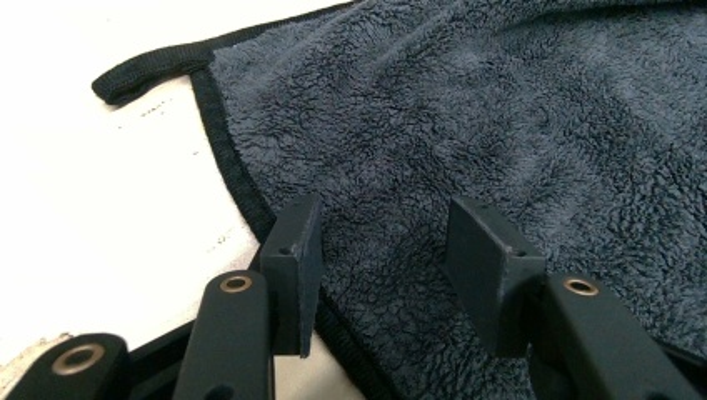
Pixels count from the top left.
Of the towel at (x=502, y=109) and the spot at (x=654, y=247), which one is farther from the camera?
The towel at (x=502, y=109)
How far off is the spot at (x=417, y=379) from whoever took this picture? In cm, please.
About 8.5 cm
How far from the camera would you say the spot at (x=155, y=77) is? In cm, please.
About 14.1 cm
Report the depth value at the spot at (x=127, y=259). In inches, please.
About 4.4 in
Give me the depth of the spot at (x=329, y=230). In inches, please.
About 3.9 in
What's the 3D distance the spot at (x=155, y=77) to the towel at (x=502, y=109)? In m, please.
About 0.132 m
